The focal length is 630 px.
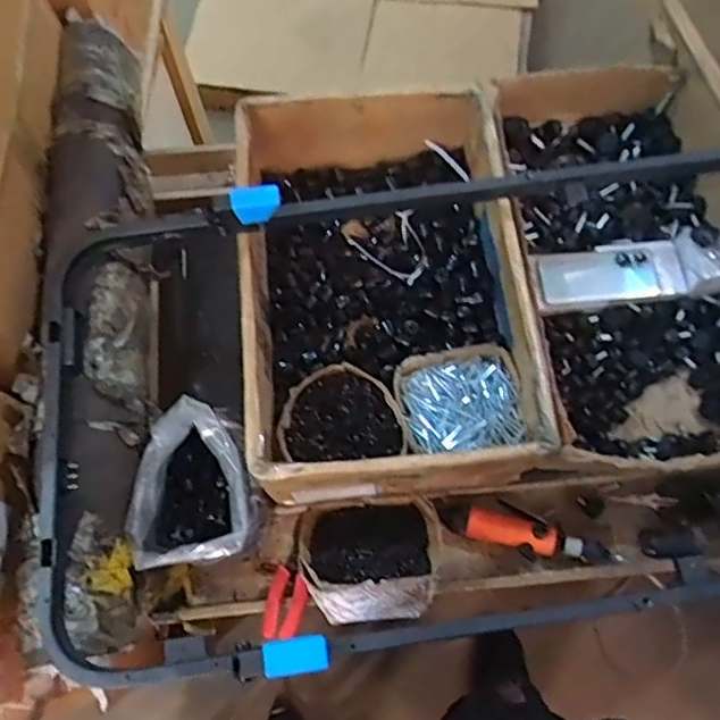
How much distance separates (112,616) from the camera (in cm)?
65.3

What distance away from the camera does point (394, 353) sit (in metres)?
0.89

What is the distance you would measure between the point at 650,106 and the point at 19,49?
93.5 centimetres

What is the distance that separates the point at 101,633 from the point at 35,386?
277 millimetres

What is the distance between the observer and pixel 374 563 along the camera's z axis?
2.631ft

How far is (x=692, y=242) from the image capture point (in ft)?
2.85

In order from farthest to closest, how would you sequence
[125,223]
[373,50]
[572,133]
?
1. [373,50]
2. [572,133]
3. [125,223]

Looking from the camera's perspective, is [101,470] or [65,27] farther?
[65,27]

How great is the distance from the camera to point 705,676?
1357 millimetres

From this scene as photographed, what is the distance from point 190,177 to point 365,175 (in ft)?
1.06

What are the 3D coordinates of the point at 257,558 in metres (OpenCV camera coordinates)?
(-0.140, 0.269, 0.863)

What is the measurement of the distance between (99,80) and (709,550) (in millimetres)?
1063

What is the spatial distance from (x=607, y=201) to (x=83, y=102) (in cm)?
78.9

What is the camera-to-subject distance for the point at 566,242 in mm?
991

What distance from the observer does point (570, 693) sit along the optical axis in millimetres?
1407

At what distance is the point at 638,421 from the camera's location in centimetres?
87.0

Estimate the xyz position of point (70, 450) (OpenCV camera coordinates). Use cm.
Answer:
(-30.8, 9.6, 67.6)

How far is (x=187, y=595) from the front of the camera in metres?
0.84

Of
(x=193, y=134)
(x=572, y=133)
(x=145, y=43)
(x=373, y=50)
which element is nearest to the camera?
(x=572, y=133)

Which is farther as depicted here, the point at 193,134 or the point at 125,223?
the point at 193,134

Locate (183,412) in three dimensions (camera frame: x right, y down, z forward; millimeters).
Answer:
(-204, 61, 733)

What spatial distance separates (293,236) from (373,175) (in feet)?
0.54

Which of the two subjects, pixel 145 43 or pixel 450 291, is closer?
pixel 450 291
